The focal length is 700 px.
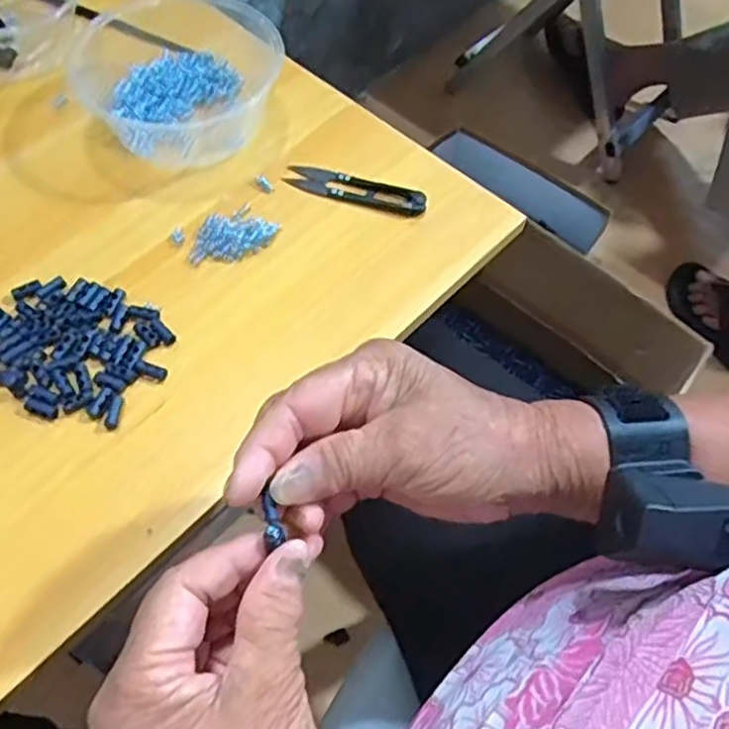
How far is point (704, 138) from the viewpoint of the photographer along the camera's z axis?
122.9cm

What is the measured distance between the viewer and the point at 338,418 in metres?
0.279

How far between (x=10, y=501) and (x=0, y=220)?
7.95 inches

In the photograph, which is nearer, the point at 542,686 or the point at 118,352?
the point at 542,686

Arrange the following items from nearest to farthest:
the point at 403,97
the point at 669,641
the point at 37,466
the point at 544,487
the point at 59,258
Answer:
the point at 669,641, the point at 544,487, the point at 37,466, the point at 59,258, the point at 403,97

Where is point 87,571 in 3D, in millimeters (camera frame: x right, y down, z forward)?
(-144, 107, 362)

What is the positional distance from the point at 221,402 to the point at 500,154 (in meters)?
0.772

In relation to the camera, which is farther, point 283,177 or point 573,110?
point 573,110

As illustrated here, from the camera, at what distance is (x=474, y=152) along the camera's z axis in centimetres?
104.0

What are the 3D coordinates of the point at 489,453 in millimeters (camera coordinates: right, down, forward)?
(50, 35, 277)

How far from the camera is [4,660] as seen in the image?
0.340 metres

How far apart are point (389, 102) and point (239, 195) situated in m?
0.751

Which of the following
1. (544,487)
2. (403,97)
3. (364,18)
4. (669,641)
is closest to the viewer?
(669,641)

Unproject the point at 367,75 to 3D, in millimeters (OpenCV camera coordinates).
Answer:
(6, -459, 1108)

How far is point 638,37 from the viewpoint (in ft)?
3.819

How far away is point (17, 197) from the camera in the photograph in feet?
1.575

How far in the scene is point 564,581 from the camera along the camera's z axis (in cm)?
34.0

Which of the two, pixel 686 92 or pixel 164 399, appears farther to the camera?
pixel 686 92

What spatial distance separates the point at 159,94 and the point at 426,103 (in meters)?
0.779

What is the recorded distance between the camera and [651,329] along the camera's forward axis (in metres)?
0.784

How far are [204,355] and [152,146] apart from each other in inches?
6.88

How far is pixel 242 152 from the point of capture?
0.494 meters

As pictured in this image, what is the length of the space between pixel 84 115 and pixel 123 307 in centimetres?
16.5
